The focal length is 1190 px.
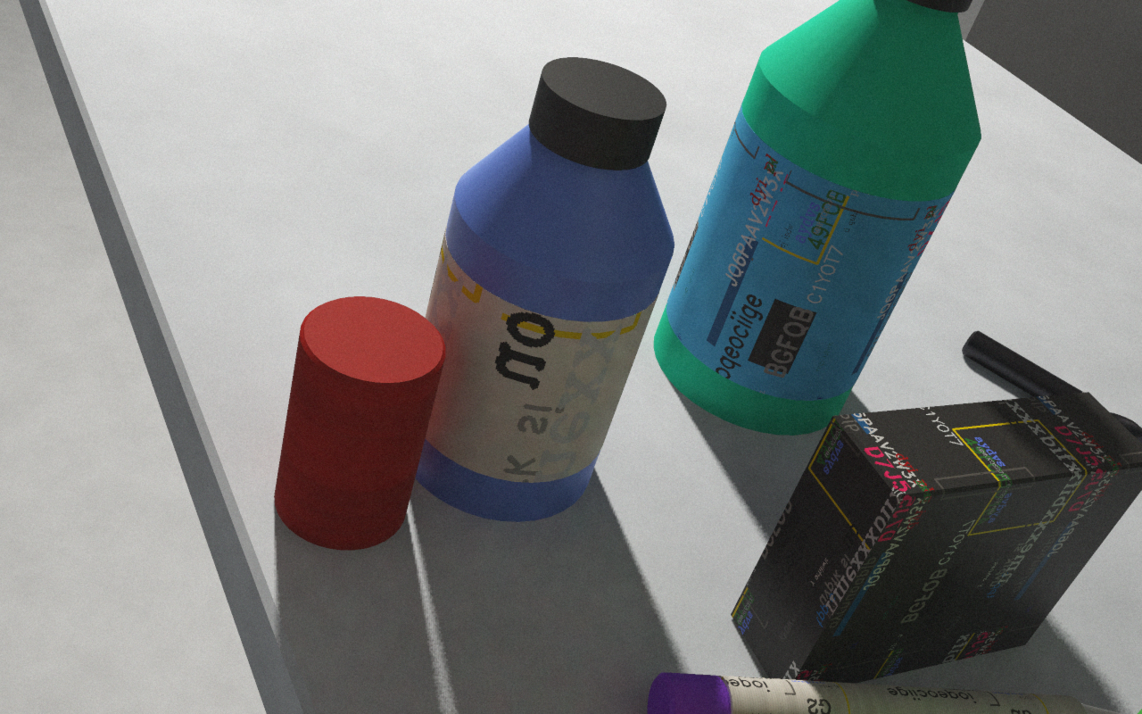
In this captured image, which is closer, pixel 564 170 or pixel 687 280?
pixel 564 170

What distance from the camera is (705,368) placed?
0.38m

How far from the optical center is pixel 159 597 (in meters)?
1.30

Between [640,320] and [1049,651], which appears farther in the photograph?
[1049,651]

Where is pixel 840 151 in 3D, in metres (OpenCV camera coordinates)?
(0.073, -0.056, 0.325)

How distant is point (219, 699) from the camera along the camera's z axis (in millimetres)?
1225

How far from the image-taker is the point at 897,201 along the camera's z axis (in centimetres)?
33.3

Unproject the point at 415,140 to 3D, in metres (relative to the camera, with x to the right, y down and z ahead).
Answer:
(-0.062, -0.086, 0.475)

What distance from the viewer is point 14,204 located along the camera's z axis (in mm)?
1786

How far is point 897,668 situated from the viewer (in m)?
0.31

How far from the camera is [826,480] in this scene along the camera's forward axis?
0.908ft

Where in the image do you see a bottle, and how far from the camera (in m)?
(546, 294), 0.277 m

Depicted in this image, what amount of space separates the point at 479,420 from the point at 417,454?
0.063 ft

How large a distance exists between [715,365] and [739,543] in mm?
62

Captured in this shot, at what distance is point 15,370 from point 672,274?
1.30m

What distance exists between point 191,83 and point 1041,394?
0.34 metres

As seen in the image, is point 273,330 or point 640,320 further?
point 273,330

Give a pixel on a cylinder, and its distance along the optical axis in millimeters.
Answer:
(356, 420), 272 millimeters

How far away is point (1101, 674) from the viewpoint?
0.34 metres
